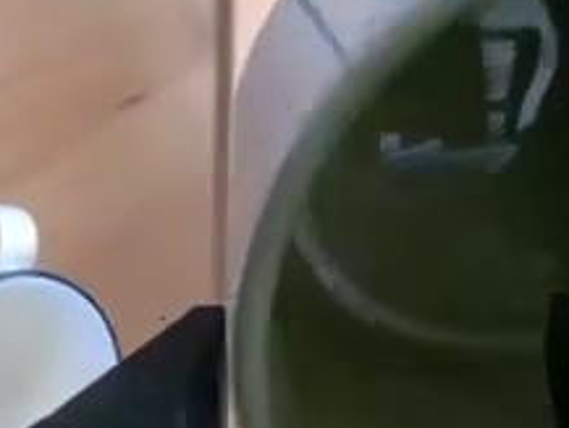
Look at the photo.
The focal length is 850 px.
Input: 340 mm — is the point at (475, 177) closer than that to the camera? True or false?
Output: true
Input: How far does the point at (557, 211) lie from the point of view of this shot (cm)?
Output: roughly 15.2 cm
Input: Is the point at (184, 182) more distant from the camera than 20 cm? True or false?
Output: true
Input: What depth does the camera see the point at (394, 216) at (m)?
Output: roughly 0.152 m
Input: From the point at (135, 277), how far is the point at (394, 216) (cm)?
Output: roughly 34.0 cm
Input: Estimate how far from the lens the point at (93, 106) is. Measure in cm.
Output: roughly 46.7 cm
